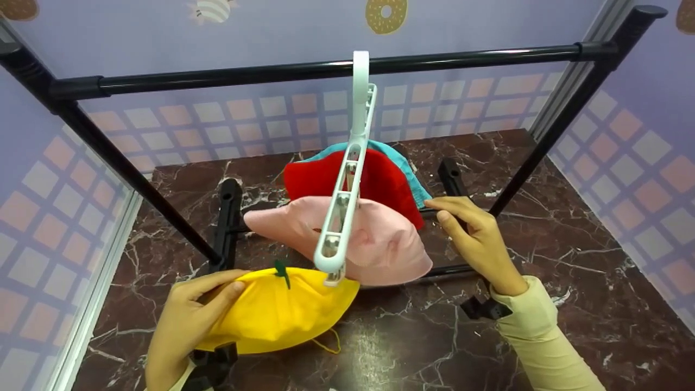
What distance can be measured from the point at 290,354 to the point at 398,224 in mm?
322

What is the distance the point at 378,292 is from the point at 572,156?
0.681 m

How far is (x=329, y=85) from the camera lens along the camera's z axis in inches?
27.61

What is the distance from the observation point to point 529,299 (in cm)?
35.3

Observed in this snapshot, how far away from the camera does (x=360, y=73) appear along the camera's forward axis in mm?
280

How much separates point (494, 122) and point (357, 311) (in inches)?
27.19

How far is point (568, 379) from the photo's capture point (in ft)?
1.135

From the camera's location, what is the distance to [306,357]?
1.658 feet

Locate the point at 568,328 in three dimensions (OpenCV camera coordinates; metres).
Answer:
(0.411, 0.240, 0.536)

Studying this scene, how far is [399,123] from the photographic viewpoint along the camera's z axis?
31.94 inches

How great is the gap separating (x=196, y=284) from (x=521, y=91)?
88.9cm

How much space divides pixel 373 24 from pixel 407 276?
20.38 inches

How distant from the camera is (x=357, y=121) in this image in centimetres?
33.0

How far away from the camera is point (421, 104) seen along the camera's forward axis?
2.543 feet

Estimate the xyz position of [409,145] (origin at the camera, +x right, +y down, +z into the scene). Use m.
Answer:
(0.176, -0.166, 0.847)

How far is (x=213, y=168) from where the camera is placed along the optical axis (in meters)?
0.789

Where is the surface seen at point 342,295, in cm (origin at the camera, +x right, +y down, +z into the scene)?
(-1.3, 15.3, 46.2)
